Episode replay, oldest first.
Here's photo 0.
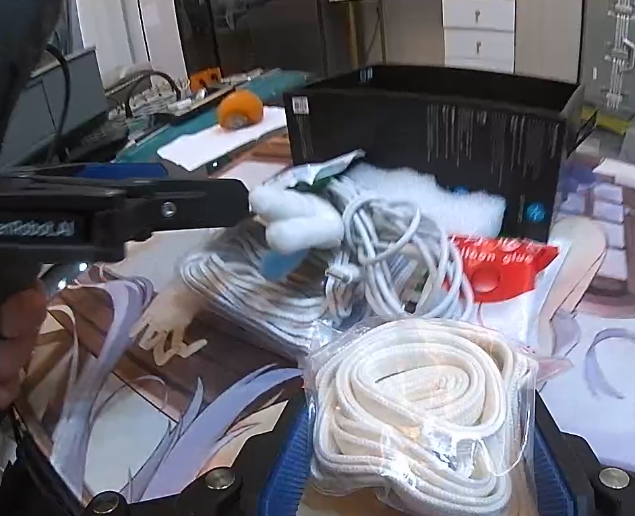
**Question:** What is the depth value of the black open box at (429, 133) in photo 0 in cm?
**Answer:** 20.9 centimetres.

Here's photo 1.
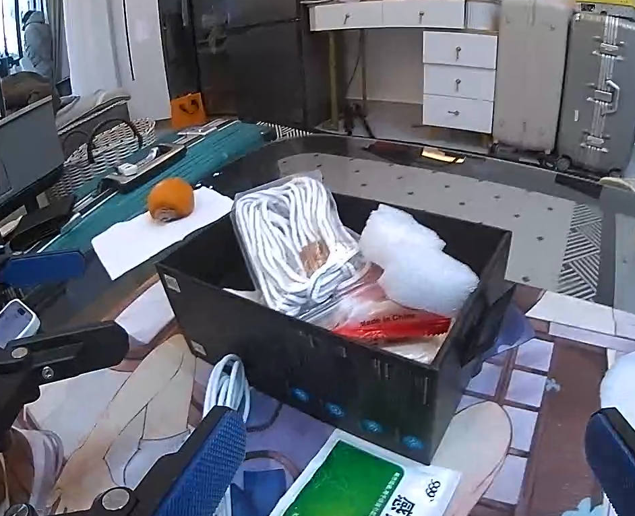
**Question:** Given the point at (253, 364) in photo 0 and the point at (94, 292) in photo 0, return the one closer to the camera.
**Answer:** The point at (253, 364) in photo 0.

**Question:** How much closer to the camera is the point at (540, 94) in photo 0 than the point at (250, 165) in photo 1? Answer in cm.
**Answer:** 34.8 centimetres.

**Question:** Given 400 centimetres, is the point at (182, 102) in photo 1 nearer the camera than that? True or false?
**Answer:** True.

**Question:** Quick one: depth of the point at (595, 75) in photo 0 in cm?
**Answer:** 136.2 centimetres.

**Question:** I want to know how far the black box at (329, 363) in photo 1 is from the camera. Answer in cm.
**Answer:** 17.9 centimetres.

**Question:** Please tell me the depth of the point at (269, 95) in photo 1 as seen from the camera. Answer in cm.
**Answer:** 230.2 centimetres.

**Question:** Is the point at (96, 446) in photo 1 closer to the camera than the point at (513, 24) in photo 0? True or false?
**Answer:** True.

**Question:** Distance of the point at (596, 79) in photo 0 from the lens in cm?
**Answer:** 136.4 centimetres.

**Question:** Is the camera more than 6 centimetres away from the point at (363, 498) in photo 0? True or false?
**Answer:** True.

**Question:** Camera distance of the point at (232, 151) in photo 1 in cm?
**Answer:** 76.5 centimetres.

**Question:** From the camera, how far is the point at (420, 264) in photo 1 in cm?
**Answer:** 17.9 centimetres.

